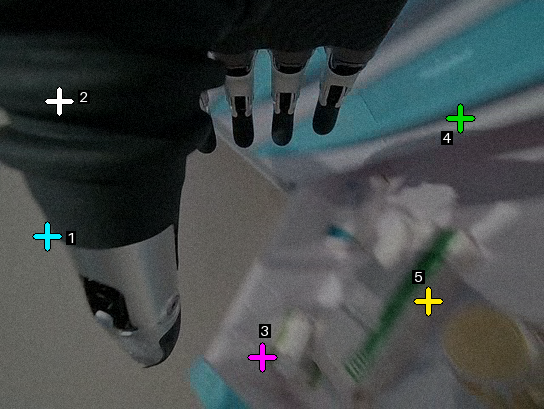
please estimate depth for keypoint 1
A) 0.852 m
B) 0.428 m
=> B
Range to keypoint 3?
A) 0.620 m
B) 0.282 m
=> B
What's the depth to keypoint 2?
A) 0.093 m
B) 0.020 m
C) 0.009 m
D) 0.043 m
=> D
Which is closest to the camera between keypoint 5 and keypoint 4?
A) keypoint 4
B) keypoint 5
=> A
